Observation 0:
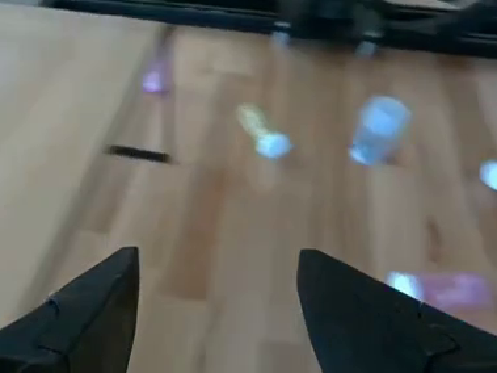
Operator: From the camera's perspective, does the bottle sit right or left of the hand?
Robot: right
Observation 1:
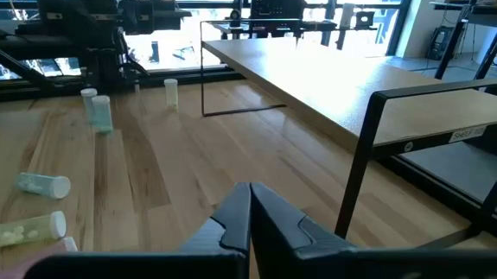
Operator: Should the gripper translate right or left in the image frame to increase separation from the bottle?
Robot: right
